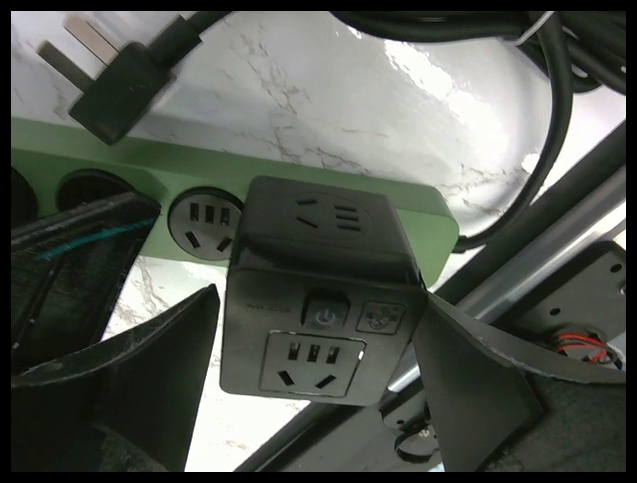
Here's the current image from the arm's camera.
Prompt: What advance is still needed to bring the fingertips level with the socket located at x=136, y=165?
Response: The forward offset of the socket located at x=136, y=165 from the gripper's fingertips along the approach axis is 39 mm.

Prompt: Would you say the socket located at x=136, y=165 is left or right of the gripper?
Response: Measured against the claw, the socket located at x=136, y=165 lies left.

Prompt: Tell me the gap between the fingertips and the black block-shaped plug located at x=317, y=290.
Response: The black block-shaped plug located at x=317, y=290 sits 43 mm from the gripper's fingertips.

